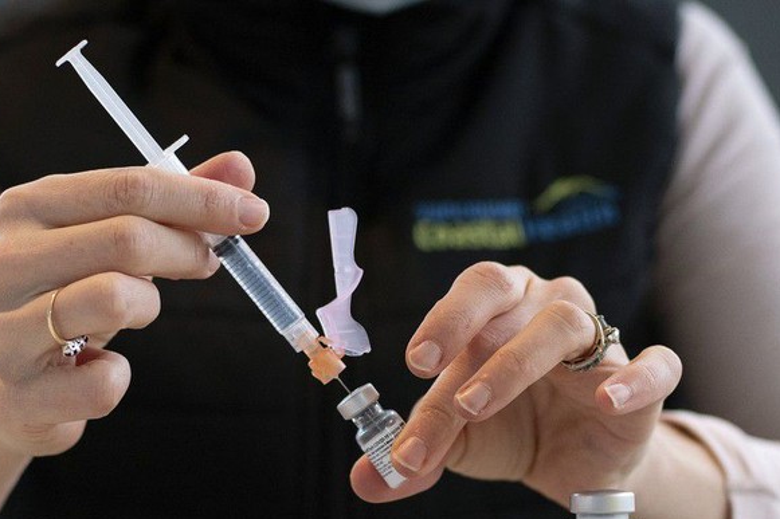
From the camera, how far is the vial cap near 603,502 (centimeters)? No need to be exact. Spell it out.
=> Fifty-six centimetres
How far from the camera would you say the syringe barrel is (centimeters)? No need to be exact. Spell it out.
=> Sixty centimetres
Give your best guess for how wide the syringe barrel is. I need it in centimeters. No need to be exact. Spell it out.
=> One centimetre
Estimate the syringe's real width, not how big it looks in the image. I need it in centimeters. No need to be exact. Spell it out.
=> One centimetre
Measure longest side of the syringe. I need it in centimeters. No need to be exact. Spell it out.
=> Fourteen centimetres
